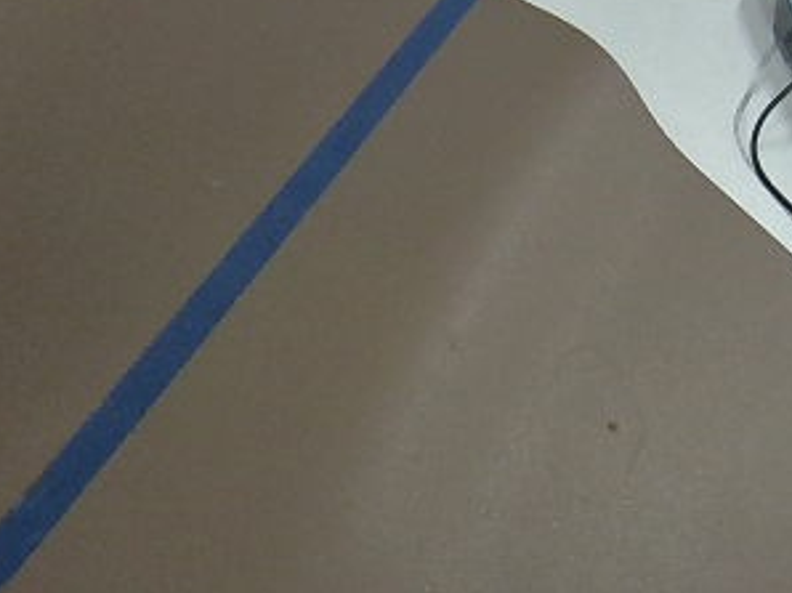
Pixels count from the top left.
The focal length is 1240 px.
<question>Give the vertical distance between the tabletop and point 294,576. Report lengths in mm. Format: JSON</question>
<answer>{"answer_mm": 0}</answer>
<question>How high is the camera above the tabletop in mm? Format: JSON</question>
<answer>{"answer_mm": 295}</answer>
